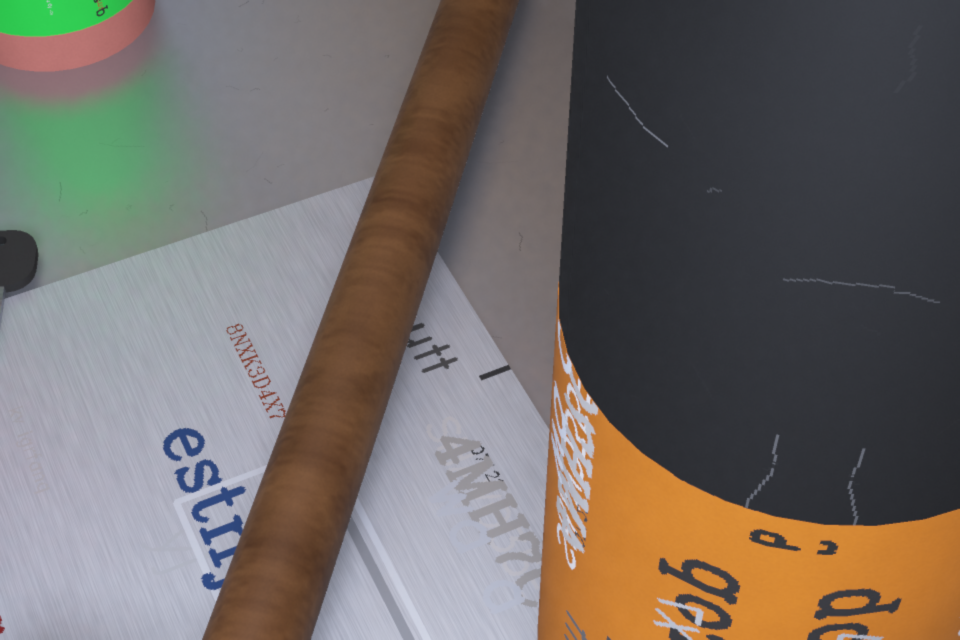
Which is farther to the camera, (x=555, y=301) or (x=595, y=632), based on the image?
(x=555, y=301)

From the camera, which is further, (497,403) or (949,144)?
(497,403)

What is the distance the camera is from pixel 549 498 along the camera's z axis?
0.32 meters

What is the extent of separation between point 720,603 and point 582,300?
5.9 centimetres

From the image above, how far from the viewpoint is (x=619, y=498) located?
27.6 cm

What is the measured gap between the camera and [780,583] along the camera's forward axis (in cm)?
26.8

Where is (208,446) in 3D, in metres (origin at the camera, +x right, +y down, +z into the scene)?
(-0.074, 0.034, 0.453)

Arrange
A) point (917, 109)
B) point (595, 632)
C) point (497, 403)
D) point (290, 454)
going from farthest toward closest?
1. point (497, 403)
2. point (290, 454)
3. point (595, 632)
4. point (917, 109)

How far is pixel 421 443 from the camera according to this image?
1.488 feet

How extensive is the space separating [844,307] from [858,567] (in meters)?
0.06

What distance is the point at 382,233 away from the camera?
0.47 metres

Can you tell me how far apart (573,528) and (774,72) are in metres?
0.12

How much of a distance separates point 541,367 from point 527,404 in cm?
1.4

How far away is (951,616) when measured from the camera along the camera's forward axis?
28.8 cm

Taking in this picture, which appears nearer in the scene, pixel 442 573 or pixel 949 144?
pixel 949 144

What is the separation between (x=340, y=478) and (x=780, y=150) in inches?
9.38

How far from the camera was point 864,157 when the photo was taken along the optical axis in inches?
7.72

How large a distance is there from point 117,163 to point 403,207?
0.10m

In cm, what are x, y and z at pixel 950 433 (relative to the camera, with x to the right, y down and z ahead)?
(6.7, 1.6, 23.7)

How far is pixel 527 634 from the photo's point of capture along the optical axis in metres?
0.42

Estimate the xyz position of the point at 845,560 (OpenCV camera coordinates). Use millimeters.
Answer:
(57, 38, 261)

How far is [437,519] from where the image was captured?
1.436 feet

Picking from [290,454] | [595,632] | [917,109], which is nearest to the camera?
[917,109]
